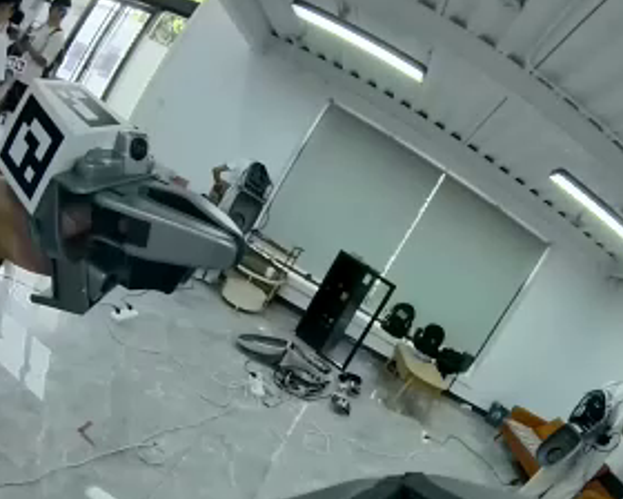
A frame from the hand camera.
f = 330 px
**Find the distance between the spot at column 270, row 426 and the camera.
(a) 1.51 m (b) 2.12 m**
b

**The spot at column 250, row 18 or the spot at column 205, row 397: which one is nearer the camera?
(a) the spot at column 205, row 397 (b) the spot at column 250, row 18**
a

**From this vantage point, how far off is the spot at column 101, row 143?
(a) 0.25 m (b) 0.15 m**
a

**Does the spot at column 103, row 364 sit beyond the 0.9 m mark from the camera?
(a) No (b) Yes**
b

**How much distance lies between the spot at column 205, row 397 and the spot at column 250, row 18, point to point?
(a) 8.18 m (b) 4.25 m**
b

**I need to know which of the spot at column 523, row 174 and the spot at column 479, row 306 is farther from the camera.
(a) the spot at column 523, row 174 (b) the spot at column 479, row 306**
b

